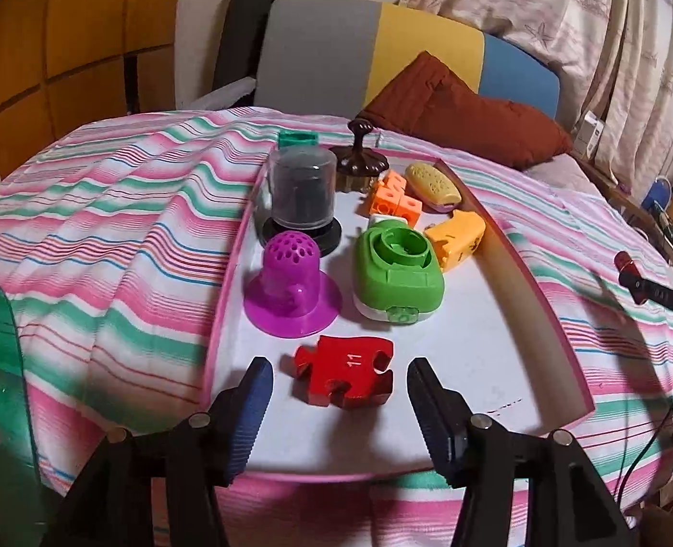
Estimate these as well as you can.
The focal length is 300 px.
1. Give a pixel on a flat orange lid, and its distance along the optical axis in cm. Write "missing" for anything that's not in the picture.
missing
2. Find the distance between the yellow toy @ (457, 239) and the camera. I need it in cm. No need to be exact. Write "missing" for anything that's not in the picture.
20 cm
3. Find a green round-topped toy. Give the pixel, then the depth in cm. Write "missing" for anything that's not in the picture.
(397, 275), 15 cm
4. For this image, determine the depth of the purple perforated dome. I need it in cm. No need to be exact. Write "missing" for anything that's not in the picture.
15 cm
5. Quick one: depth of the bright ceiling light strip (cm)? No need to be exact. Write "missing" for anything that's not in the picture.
missing
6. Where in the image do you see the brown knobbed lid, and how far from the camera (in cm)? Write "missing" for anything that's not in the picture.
(360, 160), 25 cm
